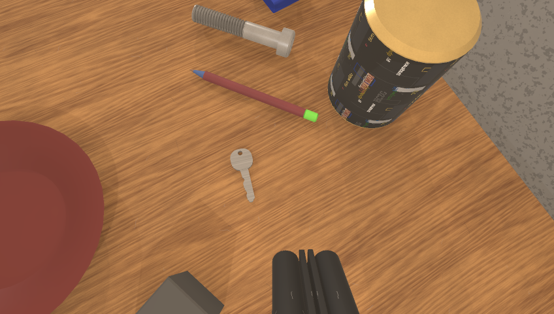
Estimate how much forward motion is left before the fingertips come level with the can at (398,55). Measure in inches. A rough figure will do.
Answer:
4 in.
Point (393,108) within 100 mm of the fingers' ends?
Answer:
No.
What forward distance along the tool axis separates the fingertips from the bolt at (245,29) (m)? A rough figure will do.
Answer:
0.22 m.
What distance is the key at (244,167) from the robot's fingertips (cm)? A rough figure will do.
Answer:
17 cm.
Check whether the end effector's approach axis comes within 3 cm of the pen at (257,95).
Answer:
No.
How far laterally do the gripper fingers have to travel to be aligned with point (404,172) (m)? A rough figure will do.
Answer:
Right 0.11 m.
